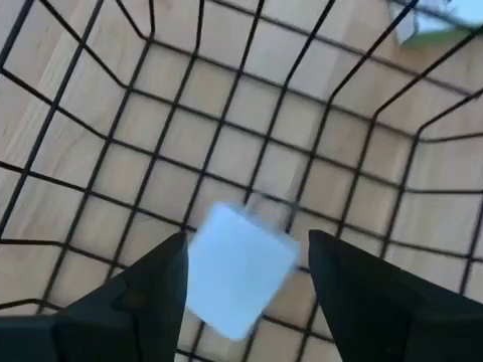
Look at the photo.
viewer distance to the small white block seen at <237, 270>: 13 centimetres
